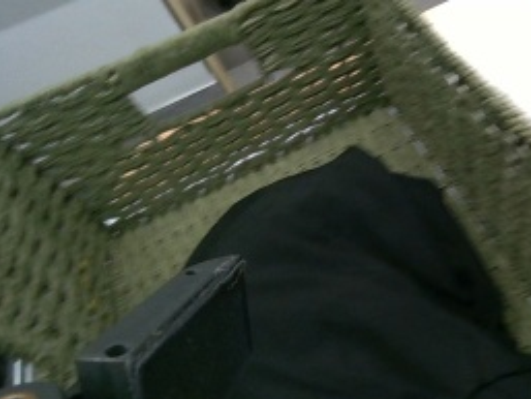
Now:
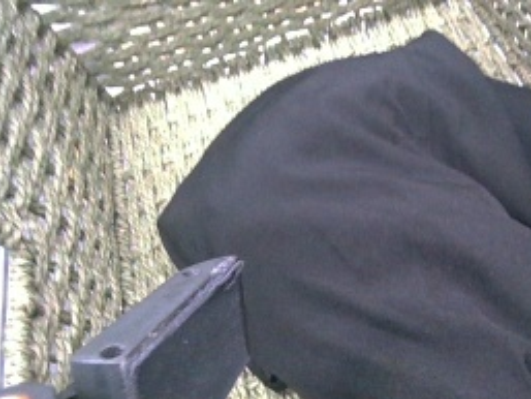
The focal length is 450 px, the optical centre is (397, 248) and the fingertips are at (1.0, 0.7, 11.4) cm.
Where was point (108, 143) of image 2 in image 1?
[108, 265]
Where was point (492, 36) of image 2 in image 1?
[412, 135]
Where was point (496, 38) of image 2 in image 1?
[416, 136]
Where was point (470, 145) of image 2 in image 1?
[385, 235]
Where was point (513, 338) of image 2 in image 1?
[399, 383]
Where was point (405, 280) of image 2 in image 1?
[322, 352]
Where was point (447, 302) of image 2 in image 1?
[352, 364]
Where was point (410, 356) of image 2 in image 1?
out of view
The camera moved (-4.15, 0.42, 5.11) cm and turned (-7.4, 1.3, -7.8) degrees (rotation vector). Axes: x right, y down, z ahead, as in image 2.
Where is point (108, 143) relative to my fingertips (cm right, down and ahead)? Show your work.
Match in image 1: (108, 265)
Lens distortion: small
Without the rotation = (108, 265) rotated by (7.4, -1.3, 7.8) degrees = (95, 166)
Shift in y = 166 - 143 = 23 px
Pixels from centre = 166 - 248 = -82 px
Depth = (focal length · move down - pixels from centre · move ahead) / shift = (450 · 0.42 - (-82) · 5.11) / 23 = (189 - (-419.02)) / 23 = 608.02 / 23 = 26.4 cm
Right of the camera ≈ -17.1 cm
Down from the camera ≈ -6.2 cm
Offset = (right, down, depth) - fingertips = (-17.1, -6.2, 26.4) - (1.0, 0.7, 11.4) = (-18.1, -6.9, 15.0) cm
Would closing now pinch that exact spot? no
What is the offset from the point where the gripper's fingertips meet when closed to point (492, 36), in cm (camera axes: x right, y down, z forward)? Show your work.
Match in image 1: (412, 135)
Lens distortion: small
Without the rotation = (412, 135) rotated by (7.4, -1.3, 7.8) degrees = (422, 74)
Shift in x = 422 - 492 = -70 px
Pixels from centre = 422 - 397 = 25 px
Depth = (focal length · move right - pixels from centre · move ahead) / shift = (450 · (-4.15) - 25 · 5.11) / (-70) = (-1867.5 - 127.75) / (-70) = -1995.25 / (-70) = 28.5 cm
Right of the camera = (x - centre x) · depth / focal length = (492 - 397) · 28.5 / 450 = 6.0 cm
Down from the camera = (y - centre y) · depth / focal length = (36 - 248) · 28.5 / 450 = -13.4 cm
Offset = (right, down, depth) - fingertips = (6.0, -13.4, 28.5) - (1.0, 0.7, 11.4) = (5.0, -14.1, 17.1) cm
Would closing now pinch that exact spot? no
